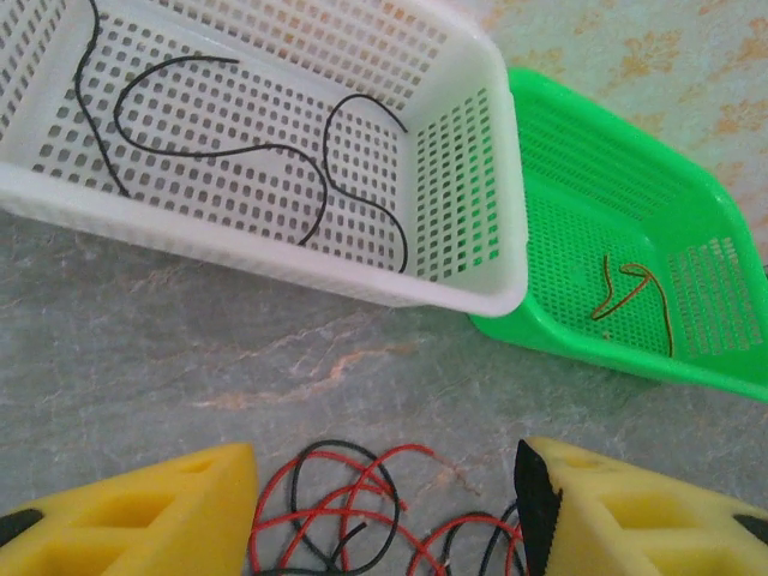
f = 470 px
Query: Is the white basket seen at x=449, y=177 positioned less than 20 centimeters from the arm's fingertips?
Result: No
